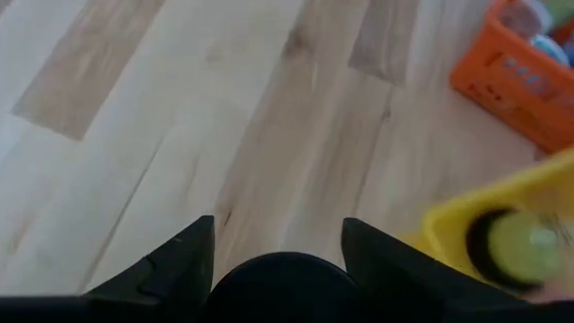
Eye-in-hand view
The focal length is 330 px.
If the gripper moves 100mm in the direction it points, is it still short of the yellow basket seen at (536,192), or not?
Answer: No.
